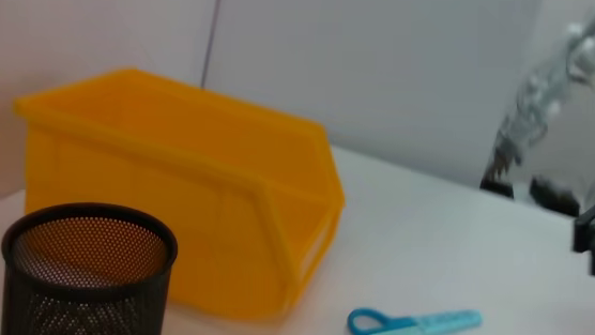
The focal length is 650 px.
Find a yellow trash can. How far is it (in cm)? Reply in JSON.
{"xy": [183, 186], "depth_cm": 42.2}
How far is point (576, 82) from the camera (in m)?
1.782
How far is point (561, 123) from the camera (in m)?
2.227
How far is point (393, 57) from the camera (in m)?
0.820
